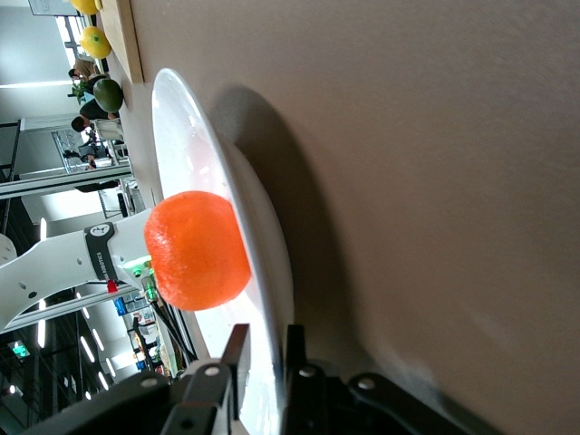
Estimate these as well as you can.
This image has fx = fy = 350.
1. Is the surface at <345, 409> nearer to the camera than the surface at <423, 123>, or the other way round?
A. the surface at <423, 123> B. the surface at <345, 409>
A
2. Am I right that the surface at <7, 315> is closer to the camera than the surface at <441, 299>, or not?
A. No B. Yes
A
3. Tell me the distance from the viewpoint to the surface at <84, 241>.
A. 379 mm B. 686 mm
B
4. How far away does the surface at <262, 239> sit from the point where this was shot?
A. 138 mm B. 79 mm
A
